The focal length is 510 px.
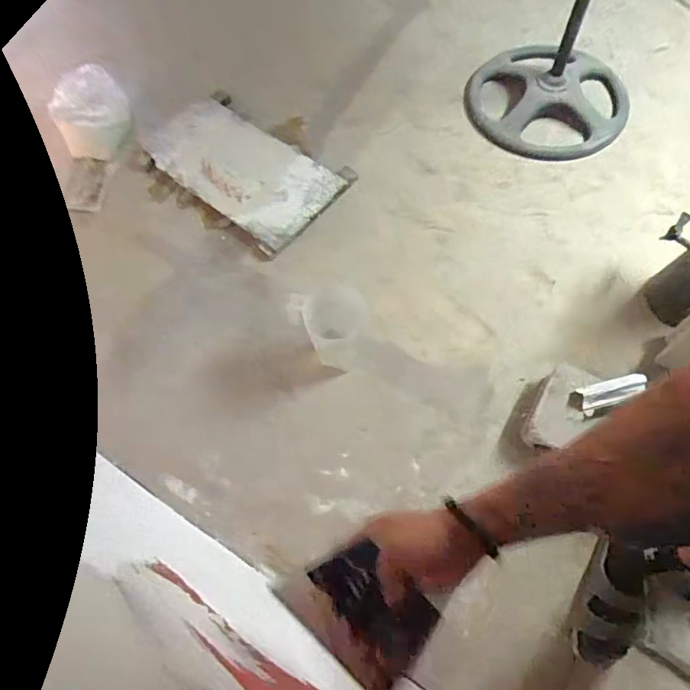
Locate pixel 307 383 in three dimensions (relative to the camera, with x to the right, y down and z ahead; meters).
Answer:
(-0.090, 0.092, 1.205)

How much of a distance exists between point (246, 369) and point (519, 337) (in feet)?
2.203

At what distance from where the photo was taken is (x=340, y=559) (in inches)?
17.50

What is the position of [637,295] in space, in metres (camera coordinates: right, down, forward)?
(0.729, -0.125, 1.258)

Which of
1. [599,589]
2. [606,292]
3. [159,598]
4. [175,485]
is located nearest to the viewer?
[159,598]

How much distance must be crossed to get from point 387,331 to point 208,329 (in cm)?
44.2

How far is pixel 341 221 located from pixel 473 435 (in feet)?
2.168

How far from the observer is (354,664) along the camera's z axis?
44.6 cm

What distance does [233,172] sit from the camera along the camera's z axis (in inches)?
55.93

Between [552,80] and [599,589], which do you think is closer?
[599,589]

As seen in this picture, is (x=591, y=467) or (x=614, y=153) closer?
(x=591, y=467)

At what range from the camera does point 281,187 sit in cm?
138.3

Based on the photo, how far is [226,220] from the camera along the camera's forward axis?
54.99 inches

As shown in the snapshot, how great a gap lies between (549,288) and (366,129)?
690 mm

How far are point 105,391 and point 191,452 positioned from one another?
0.252 metres

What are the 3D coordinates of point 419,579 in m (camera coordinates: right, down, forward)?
(0.062, 0.194, 0.418)

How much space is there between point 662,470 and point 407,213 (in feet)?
3.736

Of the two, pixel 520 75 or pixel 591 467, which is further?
pixel 520 75

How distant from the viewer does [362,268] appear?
131.5 cm

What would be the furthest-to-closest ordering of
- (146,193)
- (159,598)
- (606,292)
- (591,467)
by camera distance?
1. (146,193)
2. (606,292)
3. (159,598)
4. (591,467)

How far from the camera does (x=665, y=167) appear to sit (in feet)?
4.704

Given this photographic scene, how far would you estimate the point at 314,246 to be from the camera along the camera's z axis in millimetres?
1341

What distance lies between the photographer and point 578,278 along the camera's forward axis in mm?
1297
